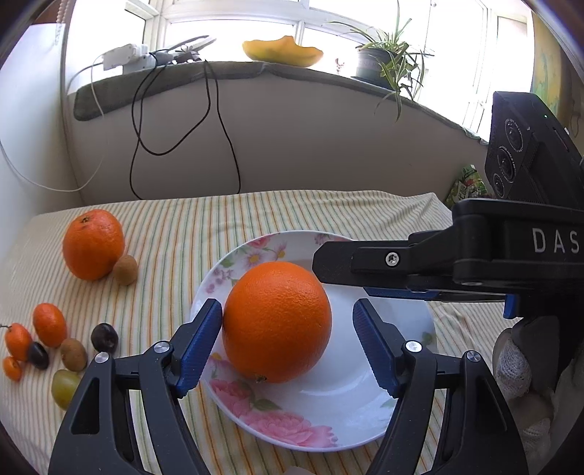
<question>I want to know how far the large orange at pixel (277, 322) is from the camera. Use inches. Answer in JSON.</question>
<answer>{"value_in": 3.9}</answer>
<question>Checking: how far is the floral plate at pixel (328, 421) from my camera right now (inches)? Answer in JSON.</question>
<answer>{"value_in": 3.8}</answer>
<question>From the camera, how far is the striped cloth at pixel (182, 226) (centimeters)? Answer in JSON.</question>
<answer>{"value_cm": 23.6}</answer>
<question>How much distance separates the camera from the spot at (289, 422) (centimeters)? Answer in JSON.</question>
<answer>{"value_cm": 9.3}</answer>
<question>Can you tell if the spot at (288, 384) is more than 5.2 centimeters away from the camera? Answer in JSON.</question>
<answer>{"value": true}</answer>
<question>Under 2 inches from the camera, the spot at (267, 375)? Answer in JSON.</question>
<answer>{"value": false}</answer>
